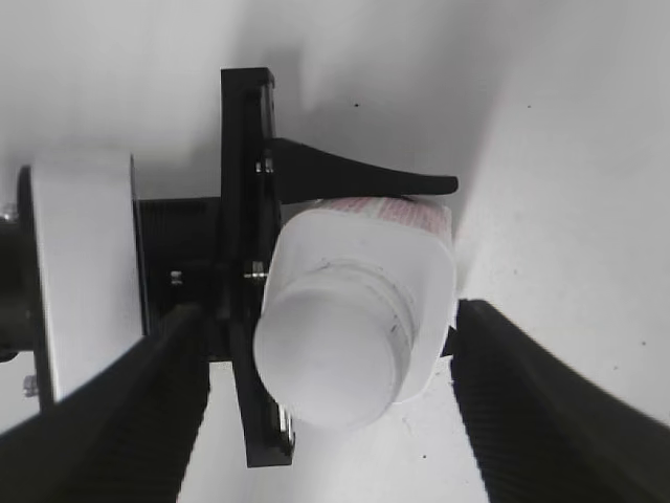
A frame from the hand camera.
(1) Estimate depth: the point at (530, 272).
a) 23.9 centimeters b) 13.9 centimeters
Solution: a
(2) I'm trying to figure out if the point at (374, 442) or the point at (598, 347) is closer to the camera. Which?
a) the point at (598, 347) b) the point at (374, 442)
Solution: a
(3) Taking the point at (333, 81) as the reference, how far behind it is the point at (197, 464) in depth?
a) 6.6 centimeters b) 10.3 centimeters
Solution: a
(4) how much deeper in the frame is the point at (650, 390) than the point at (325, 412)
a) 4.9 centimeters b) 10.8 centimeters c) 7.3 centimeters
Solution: b
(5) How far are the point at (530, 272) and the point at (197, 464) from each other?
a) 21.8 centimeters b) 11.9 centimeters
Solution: a
